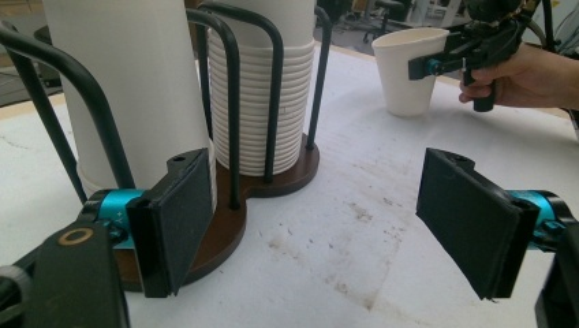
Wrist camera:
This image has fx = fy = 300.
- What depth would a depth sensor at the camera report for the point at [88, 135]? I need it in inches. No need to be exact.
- 5 inches.
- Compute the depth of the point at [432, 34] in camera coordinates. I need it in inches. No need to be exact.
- 15 inches.
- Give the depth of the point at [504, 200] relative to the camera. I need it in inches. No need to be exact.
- 3 inches.
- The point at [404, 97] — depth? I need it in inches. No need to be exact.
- 15 inches.
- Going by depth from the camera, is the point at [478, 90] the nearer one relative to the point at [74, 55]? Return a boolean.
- False
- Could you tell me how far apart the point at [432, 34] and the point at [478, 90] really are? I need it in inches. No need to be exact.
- 4 inches.
